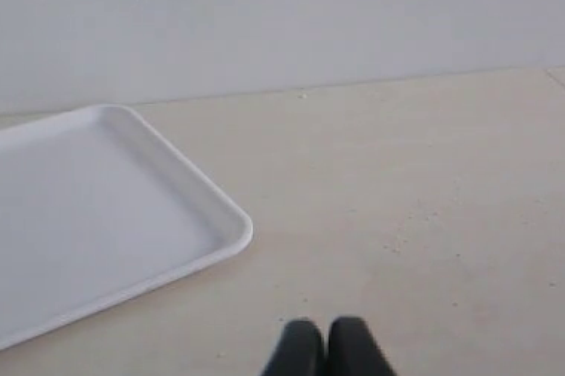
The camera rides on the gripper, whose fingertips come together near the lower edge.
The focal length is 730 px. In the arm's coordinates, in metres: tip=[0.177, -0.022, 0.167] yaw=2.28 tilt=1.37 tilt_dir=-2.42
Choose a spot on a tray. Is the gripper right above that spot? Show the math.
Tray: at (37, 225)
Going straight down, the gripper lands: below the image
Error right in the image ≈ -0.204 m
Error up in the image ≈ 0.326 m
Image right, in the arm's axes = (cos(yaw), sin(yaw)) = (cos(2.28), sin(2.28)) = (-0.651, 0.759)
Image up, in the arm's axes = (-sin(yaw), cos(yaw)) = (-0.759, -0.651)
Move = error right × image right + error up × image up = -0.204 × (-0.651, 0.759) + 0.326 × (-0.759, -0.651) = (-0.115, -0.367) m
Goal = tip + move = (0.177, -0.022) + (-0.115, -0.367) = (0.062, -0.389) m
Length of the move = √((-0.115)² + (-0.367)²) = 0.385 m
Lined up (within 0.02 m)? 0.385 ≥ 0.02, so no
